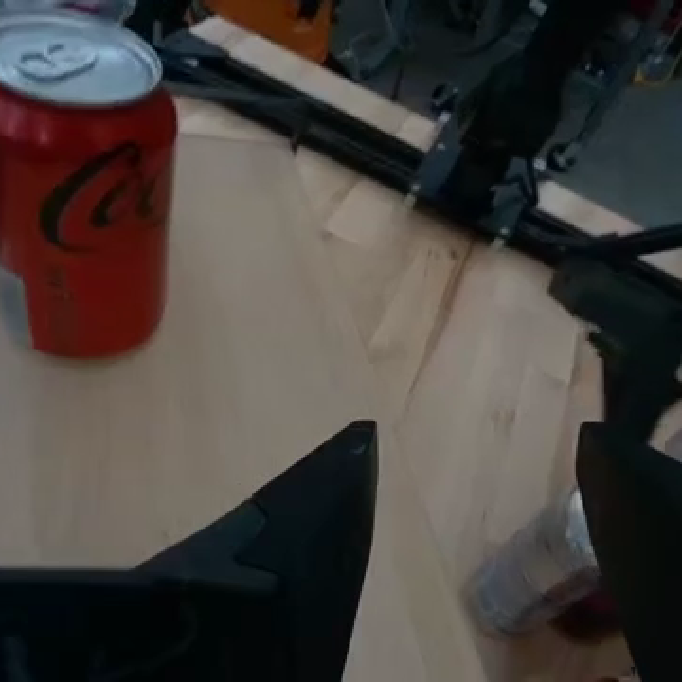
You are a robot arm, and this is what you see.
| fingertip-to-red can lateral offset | 0.124 m to the left |
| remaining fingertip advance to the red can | 0.100 m |
